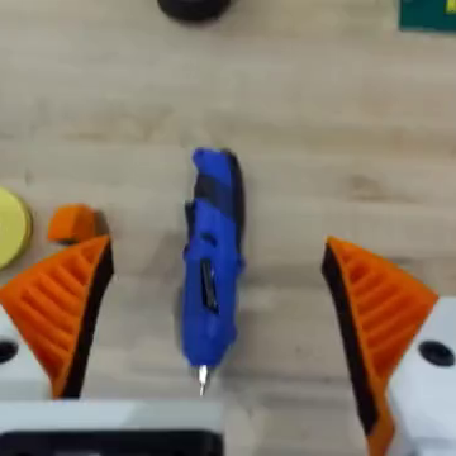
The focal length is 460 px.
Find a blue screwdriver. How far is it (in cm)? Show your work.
Location: (215, 209)
Edges: (210, 377), (217, 151)
Span in the image = sqrt((217 - 210)**2 + (377 - 151)**2) = 226 px
Actual span ~ 21.2 cm
Distance from the camera = focal length * actual span / span in the image = 460 * 21.2 / 226 = 43.2 cm
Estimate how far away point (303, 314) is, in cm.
44.8
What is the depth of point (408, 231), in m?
0.462
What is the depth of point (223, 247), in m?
0.418
